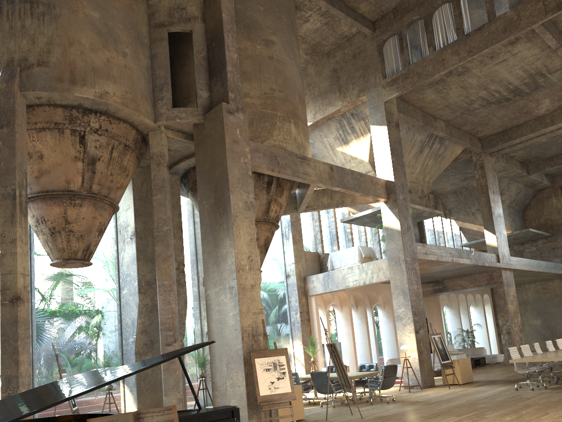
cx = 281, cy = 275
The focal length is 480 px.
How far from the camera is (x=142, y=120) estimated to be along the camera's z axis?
9744mm

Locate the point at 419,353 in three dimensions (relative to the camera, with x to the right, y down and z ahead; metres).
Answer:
(4.00, 2.24, 13.97)

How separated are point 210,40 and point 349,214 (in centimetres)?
1123

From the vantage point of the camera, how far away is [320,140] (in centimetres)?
1789

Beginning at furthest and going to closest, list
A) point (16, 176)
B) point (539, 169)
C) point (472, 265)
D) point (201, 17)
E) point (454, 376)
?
point (539, 169), point (472, 265), point (454, 376), point (201, 17), point (16, 176)

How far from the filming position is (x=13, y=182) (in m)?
8.02

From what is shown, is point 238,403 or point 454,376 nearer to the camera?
point 238,403

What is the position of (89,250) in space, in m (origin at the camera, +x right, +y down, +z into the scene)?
(-3.95, -0.54, 9.97)

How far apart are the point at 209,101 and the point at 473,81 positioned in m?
9.62

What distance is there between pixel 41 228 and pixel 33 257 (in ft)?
101

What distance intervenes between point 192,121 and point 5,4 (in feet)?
12.3

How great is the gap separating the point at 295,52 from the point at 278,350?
8.74 meters

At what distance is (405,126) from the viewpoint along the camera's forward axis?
17502 millimetres

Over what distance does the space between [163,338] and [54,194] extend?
11.4 feet

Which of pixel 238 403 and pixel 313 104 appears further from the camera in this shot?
pixel 313 104

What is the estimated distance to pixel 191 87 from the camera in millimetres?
12084

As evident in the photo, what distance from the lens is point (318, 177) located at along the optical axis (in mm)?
12667

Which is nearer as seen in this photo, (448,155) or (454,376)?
(454,376)

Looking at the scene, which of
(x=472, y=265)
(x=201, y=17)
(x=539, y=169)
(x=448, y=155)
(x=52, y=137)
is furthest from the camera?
(x=539, y=169)

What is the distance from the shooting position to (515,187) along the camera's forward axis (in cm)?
2524

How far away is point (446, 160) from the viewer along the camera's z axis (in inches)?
792

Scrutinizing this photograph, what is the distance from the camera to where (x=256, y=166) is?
11179mm

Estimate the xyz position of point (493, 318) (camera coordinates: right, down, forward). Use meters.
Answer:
(12.14, 2.44, 27.60)
